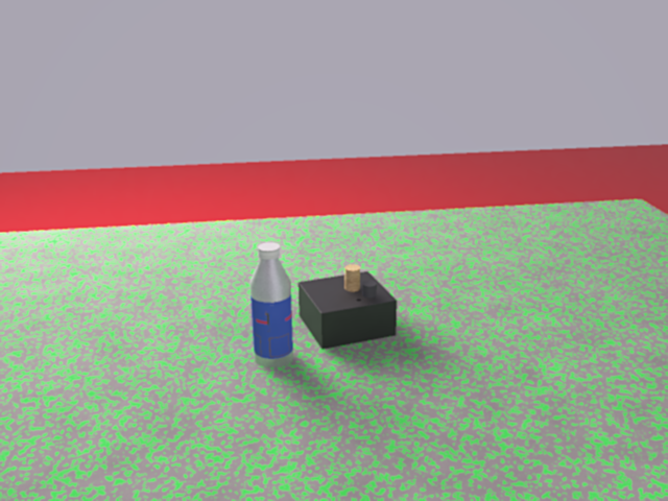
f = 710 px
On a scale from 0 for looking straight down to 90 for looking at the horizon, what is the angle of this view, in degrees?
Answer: ~67 degrees
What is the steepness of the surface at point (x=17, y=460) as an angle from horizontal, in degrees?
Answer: ~0 degrees
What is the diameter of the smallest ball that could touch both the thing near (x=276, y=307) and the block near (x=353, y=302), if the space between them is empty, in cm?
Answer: ~5 centimeters
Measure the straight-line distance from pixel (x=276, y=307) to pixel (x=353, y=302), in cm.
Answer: ~14 centimeters
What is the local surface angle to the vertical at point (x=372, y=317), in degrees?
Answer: ~0 degrees
